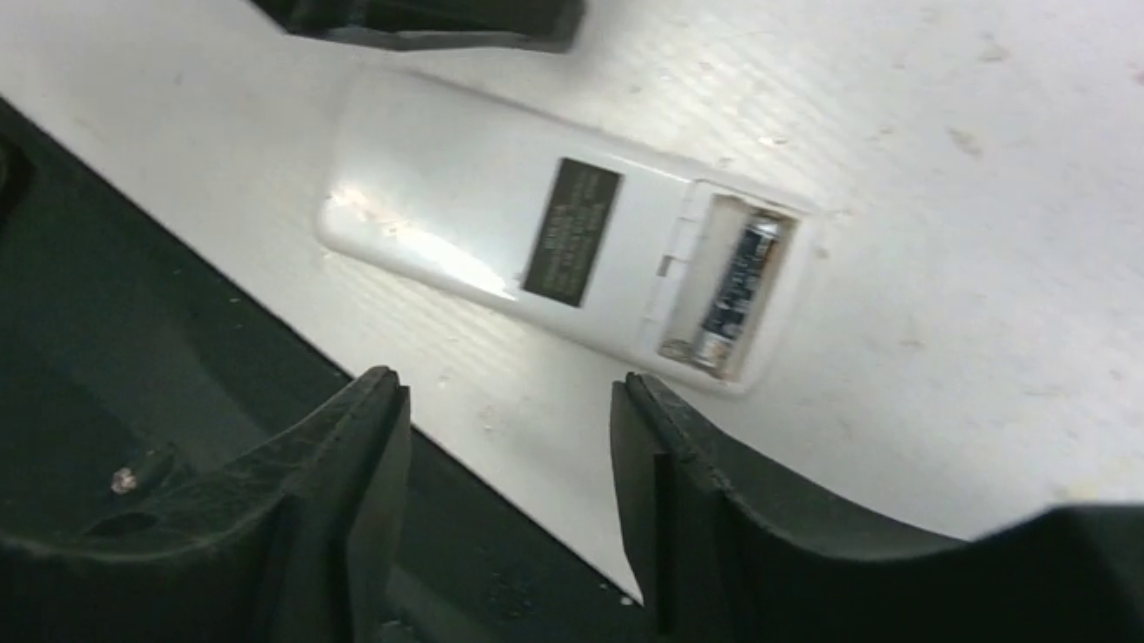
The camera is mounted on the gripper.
Question: Teleop here, how wide is the white remote control so I can set the jaws (mm)?
Answer: around 53 mm

Question: What size is the white remote control along its longest edge (mm)?
Answer: around 131 mm

Question: What's the range from the camera to the pale table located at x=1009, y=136 (mm)?
Answer: around 194 mm

